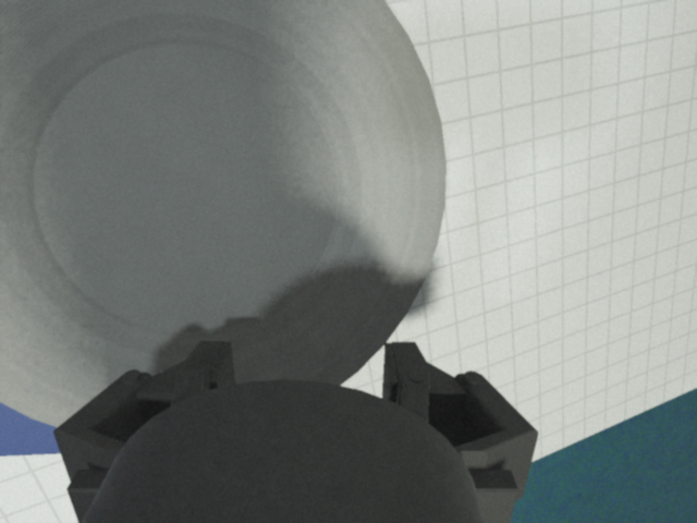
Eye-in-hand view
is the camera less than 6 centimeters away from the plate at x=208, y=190 no
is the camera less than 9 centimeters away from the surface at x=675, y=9 no
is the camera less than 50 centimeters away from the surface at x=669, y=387 yes
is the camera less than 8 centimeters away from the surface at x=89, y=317 no
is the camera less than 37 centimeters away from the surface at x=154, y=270 yes
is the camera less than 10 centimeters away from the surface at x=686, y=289 no
